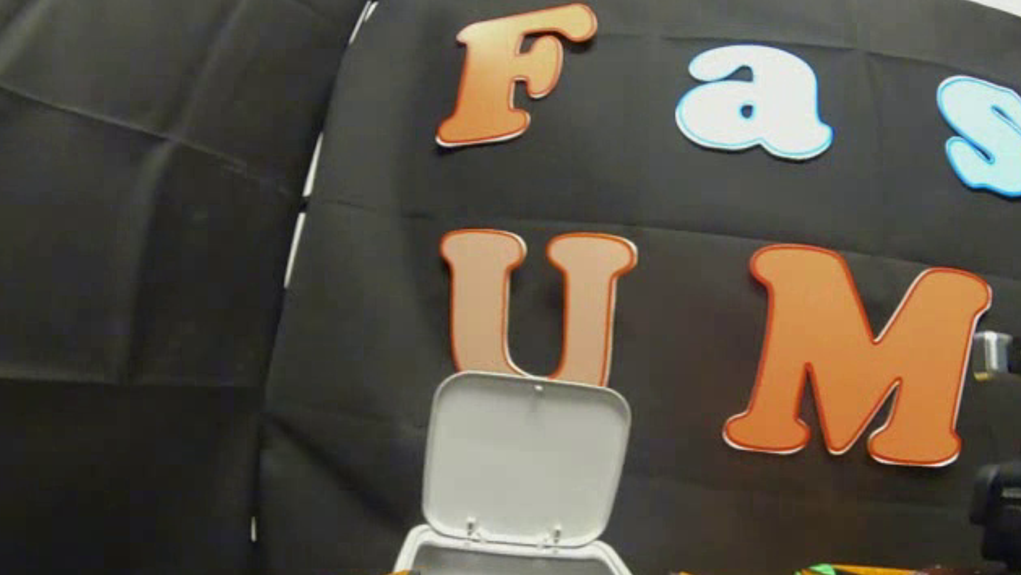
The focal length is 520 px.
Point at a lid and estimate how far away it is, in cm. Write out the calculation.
Pixel: (526, 432)
Opposite edges: (427, 449), (619, 472)
Apparent size = √((619 - 427)² + (472 - 449)²) = 193 px
Physical size ≈ 21.4 cm
Distance from the camera = focal length · physical size / apparent size = 520 · 21.4 / 193 = 57.7 cm
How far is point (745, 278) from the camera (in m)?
0.70
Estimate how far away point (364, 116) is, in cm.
95.5
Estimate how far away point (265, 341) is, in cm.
87.4
